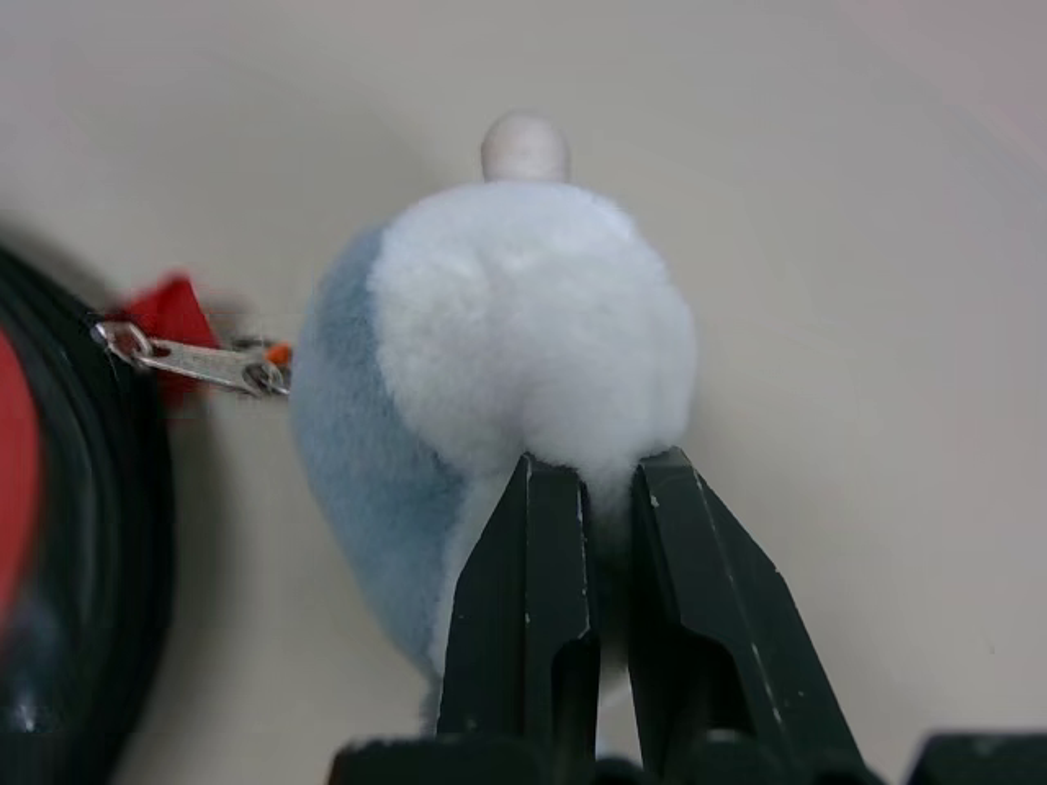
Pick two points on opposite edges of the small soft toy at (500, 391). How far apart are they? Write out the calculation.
Physical size ~ 6.6 cm
Edge pixels: (333, 529), (660, 260)
Size in the image = sqrt((660 - 333)**2 + (529 - 260)**2) = 423 px
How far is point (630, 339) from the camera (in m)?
0.085
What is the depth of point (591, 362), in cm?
8.2
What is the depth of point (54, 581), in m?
0.116
